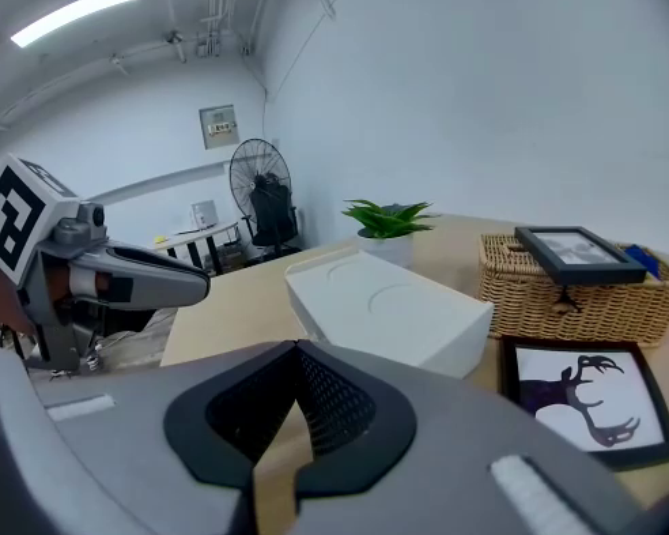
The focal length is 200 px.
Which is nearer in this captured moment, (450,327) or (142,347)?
(450,327)

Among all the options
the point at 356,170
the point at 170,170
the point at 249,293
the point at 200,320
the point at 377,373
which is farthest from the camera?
the point at 170,170

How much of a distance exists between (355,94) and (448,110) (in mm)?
626

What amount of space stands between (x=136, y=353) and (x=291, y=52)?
9.989 feet

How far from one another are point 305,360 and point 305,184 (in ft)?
6.955

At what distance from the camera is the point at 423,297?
21.9 centimetres

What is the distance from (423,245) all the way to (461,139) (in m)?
0.483

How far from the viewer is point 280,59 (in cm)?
145.1

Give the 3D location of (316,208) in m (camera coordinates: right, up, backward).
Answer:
(-0.175, 0.583, -1.985)

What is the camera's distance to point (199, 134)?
193.2 centimetres

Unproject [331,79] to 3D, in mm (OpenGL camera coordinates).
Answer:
(25, 1265, -1073)

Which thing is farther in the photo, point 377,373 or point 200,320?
point 200,320

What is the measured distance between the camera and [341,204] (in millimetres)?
1569

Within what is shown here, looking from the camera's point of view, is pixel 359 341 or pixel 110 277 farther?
pixel 359 341

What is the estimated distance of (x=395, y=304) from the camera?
0.720 ft

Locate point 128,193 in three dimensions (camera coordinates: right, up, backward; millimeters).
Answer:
(-2622, 891, -1735)

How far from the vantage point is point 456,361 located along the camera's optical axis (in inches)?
6.72

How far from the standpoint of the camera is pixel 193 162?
2.020 meters

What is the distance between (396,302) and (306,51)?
6.480 feet

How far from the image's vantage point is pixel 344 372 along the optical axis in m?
0.077

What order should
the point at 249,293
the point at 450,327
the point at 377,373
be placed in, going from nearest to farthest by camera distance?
the point at 377,373 < the point at 450,327 < the point at 249,293

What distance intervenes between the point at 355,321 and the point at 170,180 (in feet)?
9.741

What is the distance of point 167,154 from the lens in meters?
1.824
